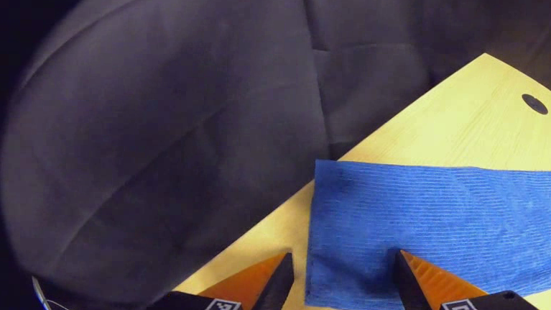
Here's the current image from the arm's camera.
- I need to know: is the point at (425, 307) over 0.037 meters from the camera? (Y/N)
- Y
